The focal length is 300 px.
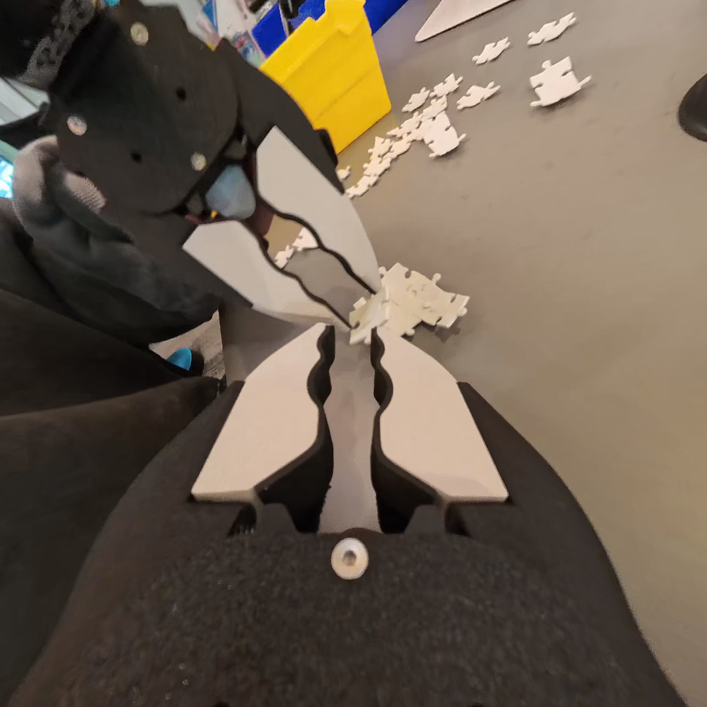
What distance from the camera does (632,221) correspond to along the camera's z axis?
166 millimetres

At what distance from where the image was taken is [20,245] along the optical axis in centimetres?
23.2

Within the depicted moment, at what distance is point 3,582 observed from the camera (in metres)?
0.13

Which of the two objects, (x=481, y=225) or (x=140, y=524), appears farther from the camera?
(x=481, y=225)

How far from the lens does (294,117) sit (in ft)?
0.43

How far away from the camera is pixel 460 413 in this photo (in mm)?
83

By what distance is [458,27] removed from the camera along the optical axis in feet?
1.32

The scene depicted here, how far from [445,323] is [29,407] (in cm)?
27.5

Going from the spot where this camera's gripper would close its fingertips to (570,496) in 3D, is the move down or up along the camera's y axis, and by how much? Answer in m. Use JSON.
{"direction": "down", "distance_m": 0.041}

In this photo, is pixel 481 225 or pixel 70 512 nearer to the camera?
pixel 70 512

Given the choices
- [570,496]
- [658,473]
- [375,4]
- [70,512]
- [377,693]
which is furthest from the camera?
[375,4]

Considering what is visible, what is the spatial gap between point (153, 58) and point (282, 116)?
4.9cm

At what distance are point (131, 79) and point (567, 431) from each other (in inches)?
9.17

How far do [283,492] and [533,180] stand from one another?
262mm

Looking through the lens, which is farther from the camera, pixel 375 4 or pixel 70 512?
pixel 375 4

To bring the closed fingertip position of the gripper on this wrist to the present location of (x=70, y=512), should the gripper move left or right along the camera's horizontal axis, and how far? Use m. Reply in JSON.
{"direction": "left", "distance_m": 0.150}

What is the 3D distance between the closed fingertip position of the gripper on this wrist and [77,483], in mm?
177

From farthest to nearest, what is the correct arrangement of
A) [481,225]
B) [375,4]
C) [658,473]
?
[375,4] > [481,225] > [658,473]

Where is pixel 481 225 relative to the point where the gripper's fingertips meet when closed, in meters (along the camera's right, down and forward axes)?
(0.097, -0.085, 0.079)

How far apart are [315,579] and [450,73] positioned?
0.50 m

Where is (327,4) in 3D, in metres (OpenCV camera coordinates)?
(-0.037, -0.505, 0.428)

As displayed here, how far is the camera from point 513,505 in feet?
0.20

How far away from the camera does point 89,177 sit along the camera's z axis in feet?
0.40

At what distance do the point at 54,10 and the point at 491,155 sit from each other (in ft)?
0.90

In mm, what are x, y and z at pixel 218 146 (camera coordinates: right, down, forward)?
(-57, -88, 125)

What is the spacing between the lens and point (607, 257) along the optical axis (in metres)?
0.16

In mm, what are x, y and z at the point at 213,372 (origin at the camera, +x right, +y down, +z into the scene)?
(-754, 102, 1592)
